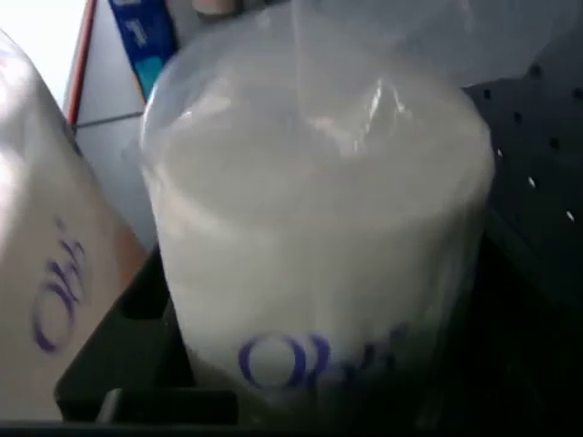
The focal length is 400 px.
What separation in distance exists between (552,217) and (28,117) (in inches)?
9.54

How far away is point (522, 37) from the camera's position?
0.692ft

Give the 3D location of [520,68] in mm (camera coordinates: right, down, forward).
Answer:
(124, -81, 213)

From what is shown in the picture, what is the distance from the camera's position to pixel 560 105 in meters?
0.194

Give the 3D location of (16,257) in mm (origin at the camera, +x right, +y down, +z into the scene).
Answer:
(-73, 11, 104)

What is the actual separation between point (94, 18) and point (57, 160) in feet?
2.069

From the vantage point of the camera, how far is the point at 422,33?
0.294 metres

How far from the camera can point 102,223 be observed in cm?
16.5

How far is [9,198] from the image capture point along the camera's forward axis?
0.109 m

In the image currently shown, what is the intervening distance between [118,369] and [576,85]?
0.222 metres

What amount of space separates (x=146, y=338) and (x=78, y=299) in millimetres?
64

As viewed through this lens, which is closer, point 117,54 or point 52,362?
point 52,362

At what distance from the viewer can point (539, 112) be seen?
0.669ft

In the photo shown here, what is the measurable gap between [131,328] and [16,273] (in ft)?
0.152

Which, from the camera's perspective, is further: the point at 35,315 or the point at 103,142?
the point at 103,142

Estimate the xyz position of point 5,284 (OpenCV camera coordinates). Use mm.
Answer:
(-73, 17, 99)

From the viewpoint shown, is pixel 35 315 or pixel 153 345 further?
pixel 35 315

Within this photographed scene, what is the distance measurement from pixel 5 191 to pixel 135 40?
329 mm

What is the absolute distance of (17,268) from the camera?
104 mm

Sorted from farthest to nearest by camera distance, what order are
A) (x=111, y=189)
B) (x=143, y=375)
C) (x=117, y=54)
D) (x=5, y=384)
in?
(x=117, y=54) → (x=111, y=189) → (x=5, y=384) → (x=143, y=375)

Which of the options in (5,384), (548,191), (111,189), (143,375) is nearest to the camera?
(143,375)

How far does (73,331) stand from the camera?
0.405 ft

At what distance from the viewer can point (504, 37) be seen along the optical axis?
0.223 meters
